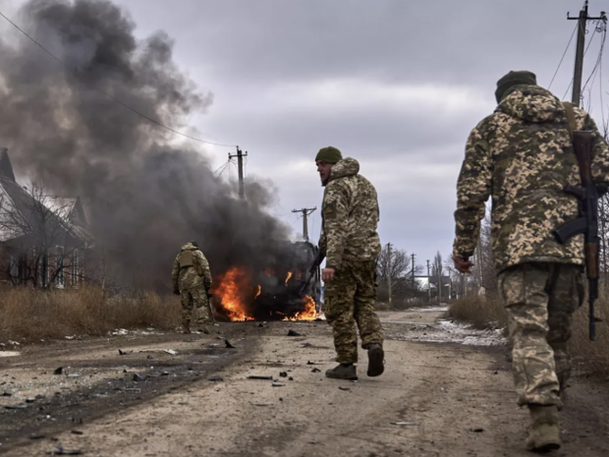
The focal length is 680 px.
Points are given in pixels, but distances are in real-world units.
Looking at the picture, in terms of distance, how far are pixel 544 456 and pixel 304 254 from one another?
1868cm

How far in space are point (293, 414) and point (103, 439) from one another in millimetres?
1267

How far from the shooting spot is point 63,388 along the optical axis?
486cm

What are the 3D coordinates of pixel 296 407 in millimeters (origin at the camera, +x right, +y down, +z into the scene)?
(-54, 1141, 4347)

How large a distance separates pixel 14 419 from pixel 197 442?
1.19 m

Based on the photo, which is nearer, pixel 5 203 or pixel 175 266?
pixel 175 266

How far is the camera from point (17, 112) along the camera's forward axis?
20082 millimetres

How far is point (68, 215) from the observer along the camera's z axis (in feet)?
68.4

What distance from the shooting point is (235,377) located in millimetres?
5704

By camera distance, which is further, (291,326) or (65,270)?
(65,270)

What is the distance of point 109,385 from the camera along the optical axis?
509 cm

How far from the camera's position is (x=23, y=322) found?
32.4 feet

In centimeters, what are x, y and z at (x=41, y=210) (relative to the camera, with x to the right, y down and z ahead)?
(-739, -50, 1879)

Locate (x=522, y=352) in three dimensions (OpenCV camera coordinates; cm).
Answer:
(115, 66, 367)

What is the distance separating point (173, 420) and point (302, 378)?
2.14 meters

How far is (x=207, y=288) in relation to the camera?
522 inches

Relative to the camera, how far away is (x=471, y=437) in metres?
3.70

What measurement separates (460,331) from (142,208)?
10702 mm

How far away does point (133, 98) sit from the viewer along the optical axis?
2276 cm

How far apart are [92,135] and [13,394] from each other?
18.1 m

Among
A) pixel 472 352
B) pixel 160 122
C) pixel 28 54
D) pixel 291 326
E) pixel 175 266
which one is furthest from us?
pixel 160 122

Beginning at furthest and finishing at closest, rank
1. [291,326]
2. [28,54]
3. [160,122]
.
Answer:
[160,122]
[28,54]
[291,326]

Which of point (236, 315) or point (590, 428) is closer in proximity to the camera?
point (590, 428)
